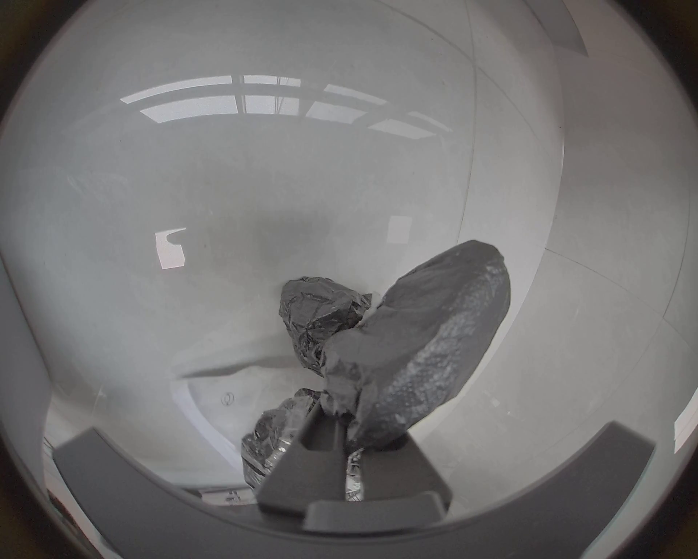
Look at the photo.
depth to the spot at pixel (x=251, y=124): 7 cm
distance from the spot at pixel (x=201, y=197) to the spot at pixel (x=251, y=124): 5 cm
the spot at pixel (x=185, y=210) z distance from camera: 7 cm
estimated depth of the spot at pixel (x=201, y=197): 8 cm
